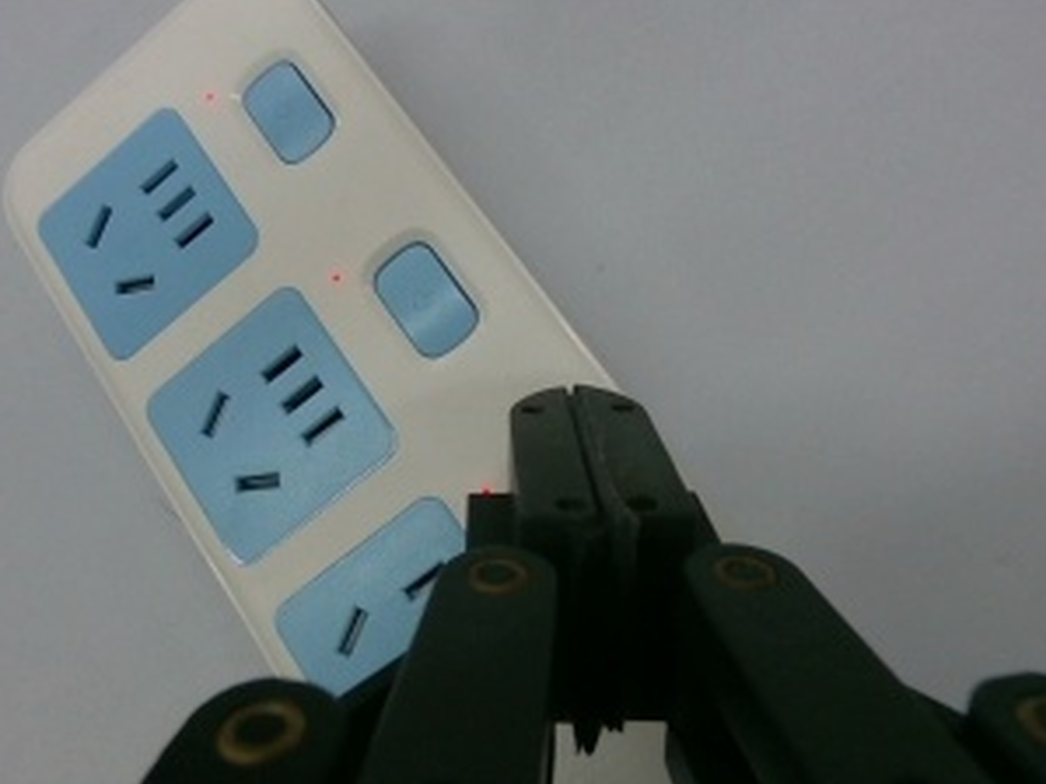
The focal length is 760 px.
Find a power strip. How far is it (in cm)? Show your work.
Location: (85, 145)
Endpoints: (138, 445), (463, 191)
Apparent size = sqrt((463 - 138)**2 + (445 - 191)**2) = 412 px
Physical size ~ 6.9 cm
Distance = focal length * physical size / apparent size = 760 * 6.9 / 412 = 12.7 cm
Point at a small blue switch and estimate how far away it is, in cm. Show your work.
Location: (421, 299)
Endpoints: (392, 254), (459, 344)
Apparent size = sqrt((459 - 392)**2 + (344 - 254)**2) = 112 px
Physical size ~ 1.8 cm
Distance = focal length * physical size / apparent size = 760 * 1.8 / 112 = 12.2 cm
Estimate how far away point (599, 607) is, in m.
0.078
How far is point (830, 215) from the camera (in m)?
0.136
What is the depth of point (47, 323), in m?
0.170
